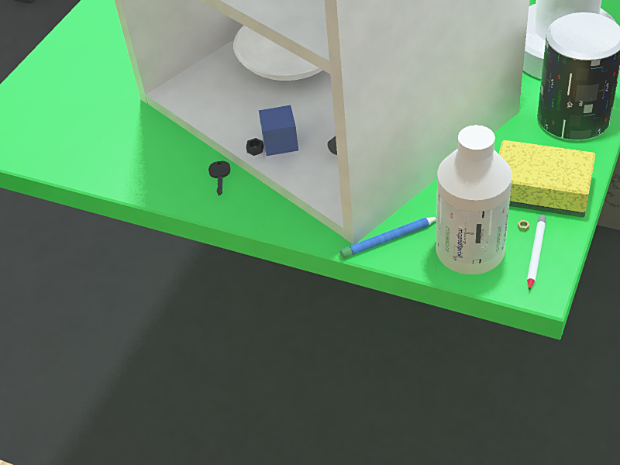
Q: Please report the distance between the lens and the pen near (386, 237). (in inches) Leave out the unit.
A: 36.6
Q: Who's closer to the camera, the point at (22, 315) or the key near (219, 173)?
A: key near (219, 173)
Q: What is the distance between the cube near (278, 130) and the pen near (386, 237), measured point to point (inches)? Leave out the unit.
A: 6.3
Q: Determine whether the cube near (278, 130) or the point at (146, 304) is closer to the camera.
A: cube near (278, 130)
